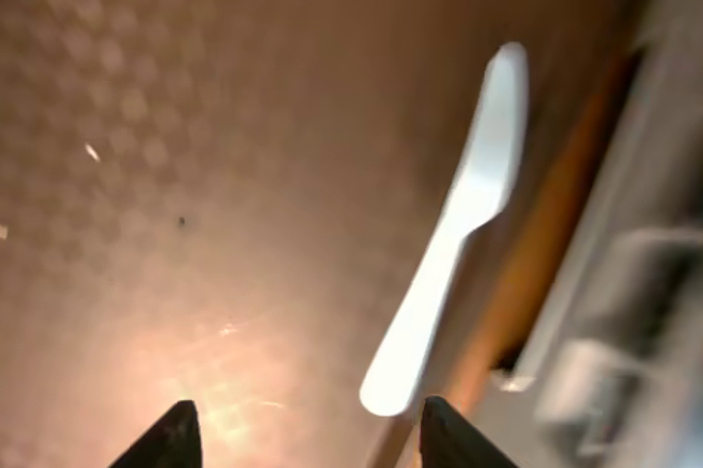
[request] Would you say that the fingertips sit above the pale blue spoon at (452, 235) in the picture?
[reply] no
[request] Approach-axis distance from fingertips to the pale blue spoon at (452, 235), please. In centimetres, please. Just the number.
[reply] 13.2
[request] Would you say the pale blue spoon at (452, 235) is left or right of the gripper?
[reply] right
